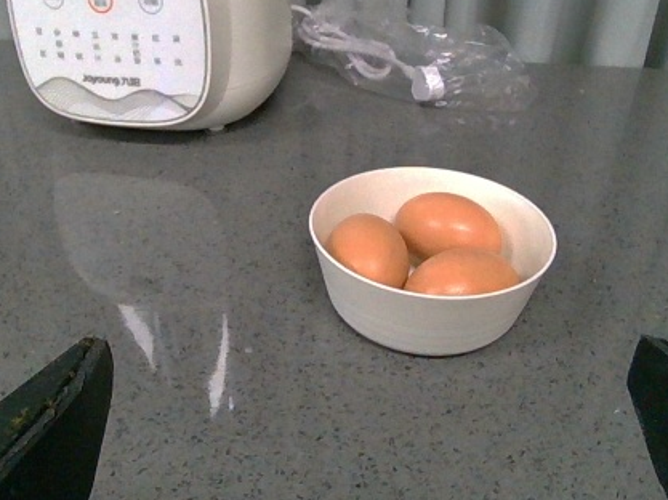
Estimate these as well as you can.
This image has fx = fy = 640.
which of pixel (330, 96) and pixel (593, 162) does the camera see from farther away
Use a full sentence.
Between pixel (330, 96) and pixel (593, 162), the greater distance from the camera belongs to pixel (330, 96).

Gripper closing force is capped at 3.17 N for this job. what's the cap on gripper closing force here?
The closing force is capped at 3.17 N.

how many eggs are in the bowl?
There are three eggs visible in the bowl.

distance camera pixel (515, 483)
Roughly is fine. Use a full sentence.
From the viewpoint of this photo, pixel (515, 483) is 25 centimeters away.

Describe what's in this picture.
A white bowl of brown eggs sits on a speckled dark grey countertop, with a white Joyoung appliance and a white cable with clear plastic behind it, and dark gripper fingers at the lower edges.

